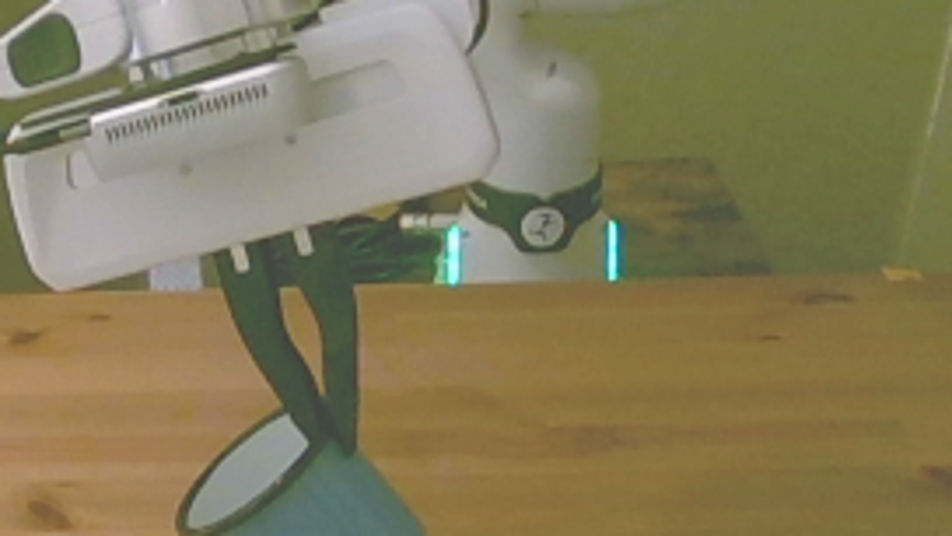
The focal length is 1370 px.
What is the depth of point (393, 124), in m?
0.529
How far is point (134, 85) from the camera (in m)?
0.538
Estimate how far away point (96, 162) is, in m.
0.556
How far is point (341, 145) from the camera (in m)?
0.535
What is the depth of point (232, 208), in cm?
54.9
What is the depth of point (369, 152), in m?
0.534
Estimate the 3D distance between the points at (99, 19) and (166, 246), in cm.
9.4
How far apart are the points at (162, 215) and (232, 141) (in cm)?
4.2
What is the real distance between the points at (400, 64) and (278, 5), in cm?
5.1
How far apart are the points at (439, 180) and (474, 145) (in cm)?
1.9
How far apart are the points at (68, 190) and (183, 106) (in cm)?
6.1
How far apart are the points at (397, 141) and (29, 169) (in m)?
0.149
